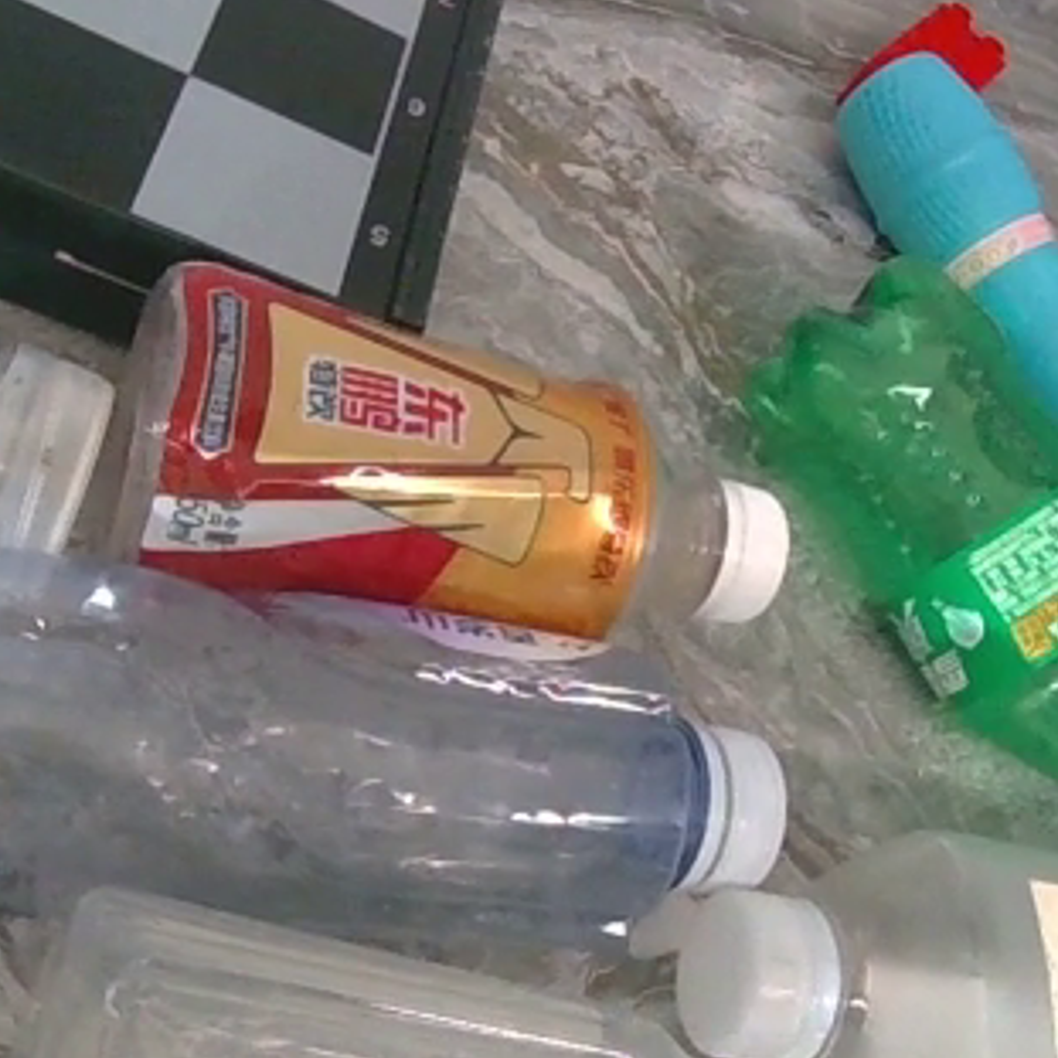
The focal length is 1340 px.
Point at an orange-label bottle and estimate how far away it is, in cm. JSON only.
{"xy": [399, 494], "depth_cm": 22.7}
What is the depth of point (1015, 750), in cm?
31.2
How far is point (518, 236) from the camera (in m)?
0.345
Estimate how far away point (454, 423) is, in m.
0.234
